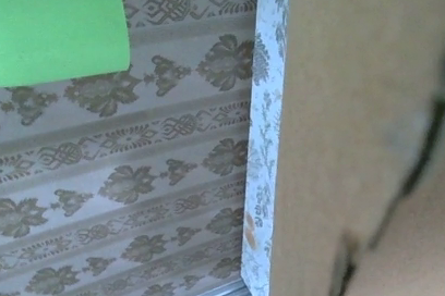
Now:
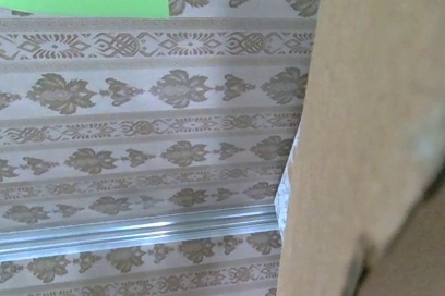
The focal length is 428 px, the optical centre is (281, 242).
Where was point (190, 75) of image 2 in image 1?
[134, 168]
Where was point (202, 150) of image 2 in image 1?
[160, 241]
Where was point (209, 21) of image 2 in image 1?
[142, 113]
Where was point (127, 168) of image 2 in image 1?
[89, 278]
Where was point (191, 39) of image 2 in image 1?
[129, 134]
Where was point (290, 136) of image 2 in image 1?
[240, 205]
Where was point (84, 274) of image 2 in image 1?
out of view
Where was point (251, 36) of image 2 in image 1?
[182, 118]
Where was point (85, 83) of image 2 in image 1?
[35, 200]
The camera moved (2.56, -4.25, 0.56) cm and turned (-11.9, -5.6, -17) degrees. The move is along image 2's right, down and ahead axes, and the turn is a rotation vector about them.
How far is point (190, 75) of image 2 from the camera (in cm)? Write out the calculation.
In image 1: (134, 168)
Lens distortion: small
Without the rotation = (134, 168) rotated by (11.9, 5.6, 17) degrees = (213, 40)
Parallax in y = 40 − 75 = -35 px
Pixels from centre = 40 − 242 = -202 px
Depth = (focal length × move down − pixels from centre × move ahead) / parallax = (428 × (-4.25) − (-202) × 0.56) / (-35) = (-1819 − (-113.12)) / (-35) = -1705.88 / (-35) = 48.7 cm
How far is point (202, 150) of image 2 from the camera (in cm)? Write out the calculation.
In image 1: (160, 241)
Lens distortion: small
Without the rotation = (160, 241) rotated by (11.9, 5.6, 17) degrees = (220, 123)
Parallax in y = 123 − 150 = -27 px
Pixels from centre = 123 − 242 = -119 px
Depth = (focal length × move down − pixels from centre × move ahead) / parallax = (428 × (-4.25) − (-119) × 0.56) / (-27) = (-1819 − (-66.64)) / (-27) = -1752.36 / (-27) = 64.9 cm
